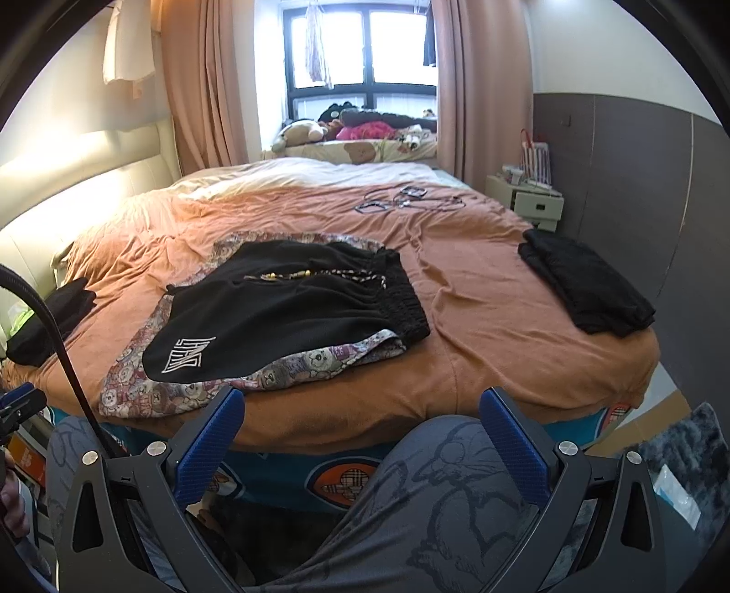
lens-to-point at (289, 215) distance (cm):
73.8
the point at (339, 381) camera depth (cm):
29.5
the point at (339, 381) to the point at (289, 215) dist (cm):
58.0
estimated 3D distance, the point at (330, 381) to the point at (441, 273) (cm):
25.5
camera proximity the point at (441, 273) vs the point at (558, 368):
point at (558, 368)
the point at (486, 266) ↔ the point at (350, 386) distance (cm):
31.7
the point at (350, 386) depth estimate (cm):
29.3
the point at (330, 381) camera range (cm):
29.4
